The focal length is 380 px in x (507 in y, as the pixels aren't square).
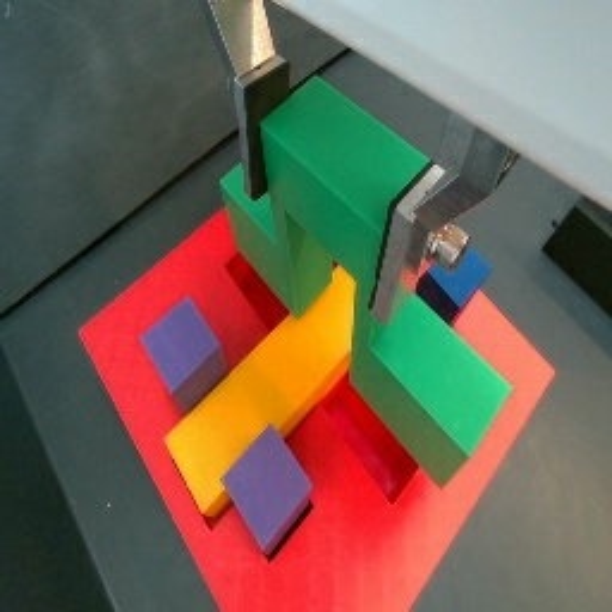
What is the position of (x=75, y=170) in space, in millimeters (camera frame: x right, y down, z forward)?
(-191, -88, 317)

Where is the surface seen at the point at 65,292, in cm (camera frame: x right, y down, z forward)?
(-20.2, -1.0, 32.1)

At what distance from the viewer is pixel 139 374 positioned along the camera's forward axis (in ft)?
0.788

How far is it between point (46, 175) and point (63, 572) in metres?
0.229

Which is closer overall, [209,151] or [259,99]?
[259,99]

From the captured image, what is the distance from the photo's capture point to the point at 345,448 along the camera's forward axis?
227mm

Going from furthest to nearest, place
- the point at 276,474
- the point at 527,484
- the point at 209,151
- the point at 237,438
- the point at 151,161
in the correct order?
the point at 209,151 > the point at 151,161 > the point at 527,484 > the point at 237,438 > the point at 276,474

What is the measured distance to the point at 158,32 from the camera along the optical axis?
33.2cm

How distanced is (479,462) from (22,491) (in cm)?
28.6

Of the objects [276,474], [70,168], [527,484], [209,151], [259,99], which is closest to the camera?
[259,99]

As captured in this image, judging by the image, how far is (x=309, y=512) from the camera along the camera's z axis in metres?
0.219

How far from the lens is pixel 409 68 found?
7.0cm

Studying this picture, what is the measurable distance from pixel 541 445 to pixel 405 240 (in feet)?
0.817

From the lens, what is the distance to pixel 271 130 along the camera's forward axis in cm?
14.9

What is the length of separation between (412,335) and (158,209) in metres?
0.272

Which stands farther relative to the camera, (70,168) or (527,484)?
(70,168)

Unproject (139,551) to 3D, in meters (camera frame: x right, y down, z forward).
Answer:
(-0.108, 0.123, 0.251)

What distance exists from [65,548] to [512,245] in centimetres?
40.3

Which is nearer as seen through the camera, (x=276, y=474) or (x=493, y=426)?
(x=276, y=474)

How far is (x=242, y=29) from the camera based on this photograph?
138 millimetres

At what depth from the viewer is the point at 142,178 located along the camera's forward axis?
0.345 meters

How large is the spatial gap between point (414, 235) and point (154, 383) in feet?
0.612

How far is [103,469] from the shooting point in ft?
0.884
